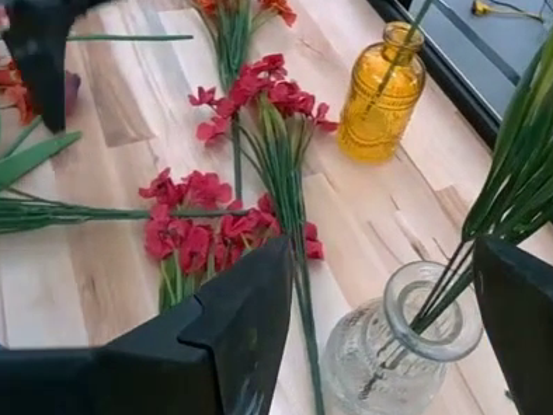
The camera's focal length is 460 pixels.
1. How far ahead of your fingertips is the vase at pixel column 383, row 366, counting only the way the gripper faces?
Still 3.9 inches.
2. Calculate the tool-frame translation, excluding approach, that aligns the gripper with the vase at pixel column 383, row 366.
It's 0.4 inches to the right and 4.9 inches down.
